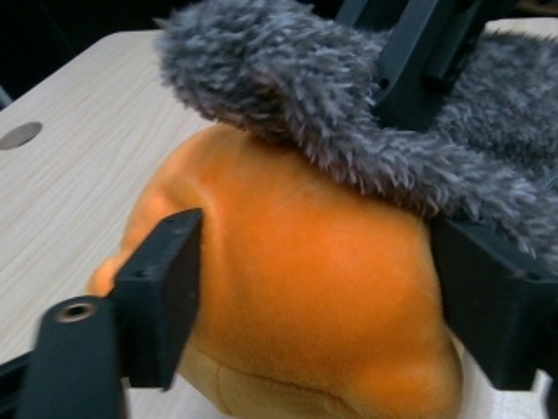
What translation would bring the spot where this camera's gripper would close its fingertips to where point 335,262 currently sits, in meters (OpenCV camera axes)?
(0.001, 0.004, -0.035)

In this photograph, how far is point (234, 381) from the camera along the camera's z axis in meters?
0.09

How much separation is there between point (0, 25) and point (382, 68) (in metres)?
1.86

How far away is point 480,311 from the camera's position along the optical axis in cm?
7.2

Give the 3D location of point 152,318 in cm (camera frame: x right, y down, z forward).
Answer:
(-2.2, 1.9, 6.5)

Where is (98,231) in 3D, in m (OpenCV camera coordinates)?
(-0.134, 0.016, 0.282)

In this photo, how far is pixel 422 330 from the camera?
0.08 m

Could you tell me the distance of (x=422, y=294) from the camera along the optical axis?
7.9cm

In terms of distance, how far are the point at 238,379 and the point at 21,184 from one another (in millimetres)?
347

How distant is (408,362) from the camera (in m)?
0.08

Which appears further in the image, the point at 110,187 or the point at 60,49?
the point at 60,49

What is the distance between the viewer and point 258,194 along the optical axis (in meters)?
0.09

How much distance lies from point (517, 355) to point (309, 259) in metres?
0.04

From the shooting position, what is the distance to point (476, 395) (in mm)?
163

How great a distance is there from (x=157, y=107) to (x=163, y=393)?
289mm

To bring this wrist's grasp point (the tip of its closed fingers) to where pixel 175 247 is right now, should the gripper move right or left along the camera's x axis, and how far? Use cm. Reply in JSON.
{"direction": "left", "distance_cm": 3.1}

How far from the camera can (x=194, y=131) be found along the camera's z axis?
0.34 meters

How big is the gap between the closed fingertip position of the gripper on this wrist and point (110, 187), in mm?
252

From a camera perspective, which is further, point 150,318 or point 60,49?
point 60,49

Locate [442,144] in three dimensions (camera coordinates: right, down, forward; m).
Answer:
(0.039, -0.016, 0.091)

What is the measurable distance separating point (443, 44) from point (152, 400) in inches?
7.76

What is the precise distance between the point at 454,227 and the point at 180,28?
0.239 ft

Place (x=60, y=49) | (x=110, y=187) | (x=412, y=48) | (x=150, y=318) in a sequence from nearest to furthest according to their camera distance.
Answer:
1. (x=150, y=318)
2. (x=412, y=48)
3. (x=110, y=187)
4. (x=60, y=49)

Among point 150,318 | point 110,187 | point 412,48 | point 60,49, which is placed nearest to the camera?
point 150,318

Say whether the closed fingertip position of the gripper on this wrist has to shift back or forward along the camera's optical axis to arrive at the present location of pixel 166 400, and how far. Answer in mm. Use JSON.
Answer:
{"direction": "forward", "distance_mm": 75}

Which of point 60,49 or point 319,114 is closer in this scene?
point 319,114

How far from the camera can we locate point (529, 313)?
0.06 metres
